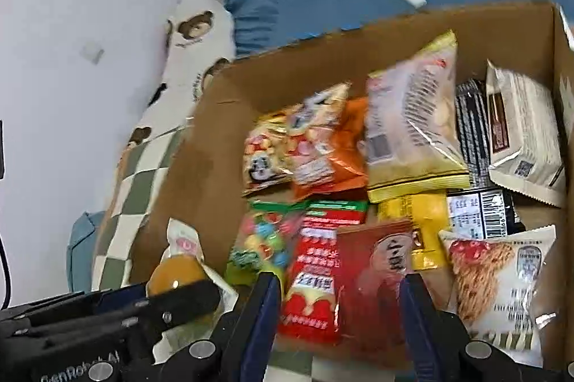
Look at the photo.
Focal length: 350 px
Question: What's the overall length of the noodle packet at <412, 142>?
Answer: approximately 10.3 centimetres

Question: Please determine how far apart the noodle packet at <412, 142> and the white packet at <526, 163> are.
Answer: approximately 8.4 centimetres

